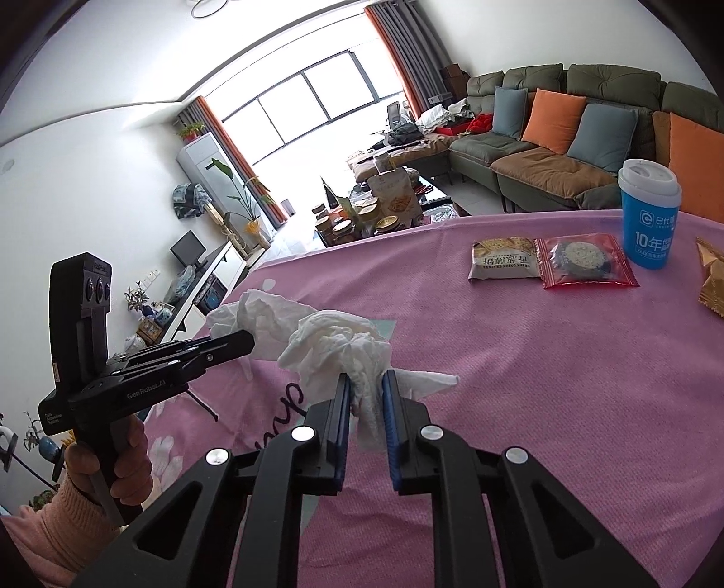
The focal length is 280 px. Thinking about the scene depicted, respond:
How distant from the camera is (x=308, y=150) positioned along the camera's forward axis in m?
4.180

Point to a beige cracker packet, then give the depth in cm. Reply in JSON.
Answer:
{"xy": [502, 260], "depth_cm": 19.5}

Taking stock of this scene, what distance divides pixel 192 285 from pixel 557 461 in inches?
105.77

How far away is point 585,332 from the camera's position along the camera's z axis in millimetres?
135

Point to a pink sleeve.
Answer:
[68, 529]

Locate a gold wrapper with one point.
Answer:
(711,281)

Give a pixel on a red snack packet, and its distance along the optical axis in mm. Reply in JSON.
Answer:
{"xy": [584, 263], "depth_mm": 161}

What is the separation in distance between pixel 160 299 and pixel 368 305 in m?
2.566

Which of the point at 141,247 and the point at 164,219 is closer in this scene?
the point at 141,247

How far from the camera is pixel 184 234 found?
2551 mm

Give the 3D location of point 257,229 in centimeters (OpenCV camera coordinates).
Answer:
(-133.2, -102.8, 315.2)

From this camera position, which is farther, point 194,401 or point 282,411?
point 194,401

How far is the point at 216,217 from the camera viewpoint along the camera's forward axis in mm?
2808

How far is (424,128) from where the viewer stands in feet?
7.660

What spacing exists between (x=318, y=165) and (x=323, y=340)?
495.1 centimetres

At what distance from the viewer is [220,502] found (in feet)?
0.163

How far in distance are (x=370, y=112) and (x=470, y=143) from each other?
3.311m

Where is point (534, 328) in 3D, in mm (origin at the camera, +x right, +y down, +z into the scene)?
(109, 10, 155)

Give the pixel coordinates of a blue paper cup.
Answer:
(650, 217)

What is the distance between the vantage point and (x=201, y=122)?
249.1 cm

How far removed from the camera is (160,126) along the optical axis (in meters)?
2.295

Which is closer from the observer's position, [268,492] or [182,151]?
[268,492]
